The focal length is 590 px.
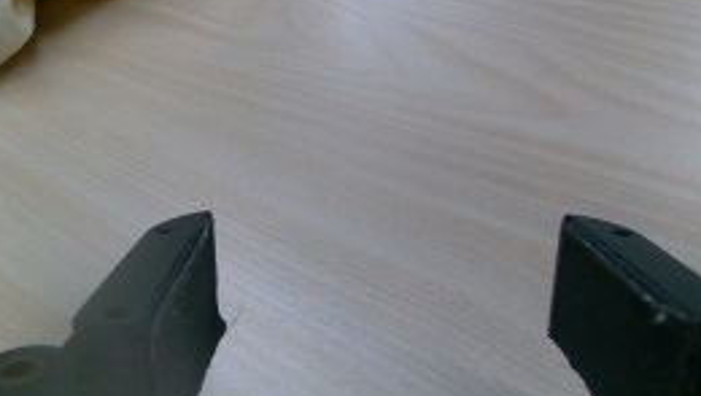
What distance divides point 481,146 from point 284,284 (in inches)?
2.85

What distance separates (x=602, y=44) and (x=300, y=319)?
0.139 metres

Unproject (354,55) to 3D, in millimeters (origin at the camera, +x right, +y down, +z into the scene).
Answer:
(1, -51, 212)

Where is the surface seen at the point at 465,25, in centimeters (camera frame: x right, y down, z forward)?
(4.1, -6.2, 21.6)

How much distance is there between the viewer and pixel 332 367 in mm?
139

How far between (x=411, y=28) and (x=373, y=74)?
0.093ft

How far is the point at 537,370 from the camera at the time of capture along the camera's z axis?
13.4 centimetres

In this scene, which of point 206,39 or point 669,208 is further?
point 206,39

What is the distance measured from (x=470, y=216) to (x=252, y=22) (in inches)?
4.89

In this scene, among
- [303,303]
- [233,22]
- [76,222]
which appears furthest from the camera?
[233,22]

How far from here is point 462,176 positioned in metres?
0.172

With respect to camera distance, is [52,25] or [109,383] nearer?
[109,383]

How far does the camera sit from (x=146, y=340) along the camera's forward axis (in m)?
0.065

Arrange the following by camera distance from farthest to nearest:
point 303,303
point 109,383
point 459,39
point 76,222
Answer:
point 459,39, point 76,222, point 303,303, point 109,383

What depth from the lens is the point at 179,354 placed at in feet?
0.248

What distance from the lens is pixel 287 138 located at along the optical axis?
0.621 ft

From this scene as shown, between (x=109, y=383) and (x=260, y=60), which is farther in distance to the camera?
(x=260, y=60)

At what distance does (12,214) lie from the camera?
18.1 centimetres

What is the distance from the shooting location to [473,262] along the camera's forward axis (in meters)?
0.153

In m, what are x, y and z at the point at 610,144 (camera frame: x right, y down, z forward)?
(0.076, -0.016, 0.173)

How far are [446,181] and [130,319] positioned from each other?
0.392 ft

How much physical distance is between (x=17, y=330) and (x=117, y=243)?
0.114ft

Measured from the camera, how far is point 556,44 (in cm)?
20.4
